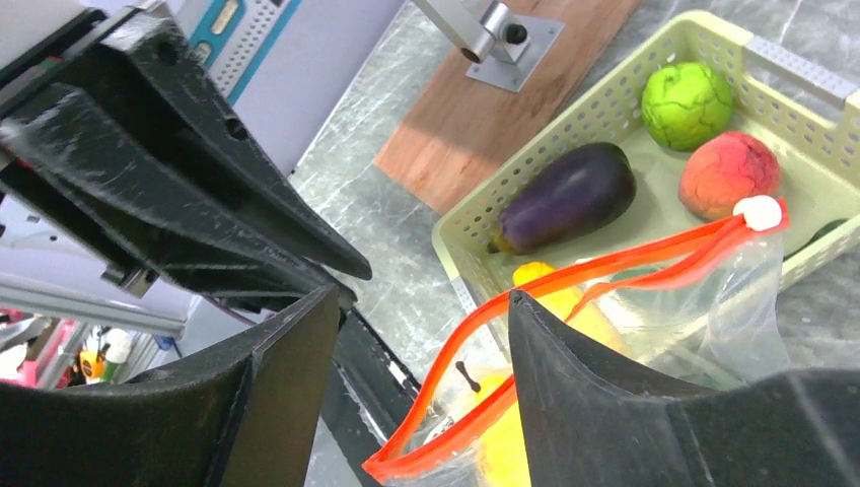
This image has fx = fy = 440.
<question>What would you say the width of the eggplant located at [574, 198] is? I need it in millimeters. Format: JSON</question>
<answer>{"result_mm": 64}</answer>
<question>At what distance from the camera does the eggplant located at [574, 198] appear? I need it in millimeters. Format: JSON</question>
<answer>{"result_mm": 378}</answer>
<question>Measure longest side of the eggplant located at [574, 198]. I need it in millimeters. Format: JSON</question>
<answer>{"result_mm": 134}</answer>
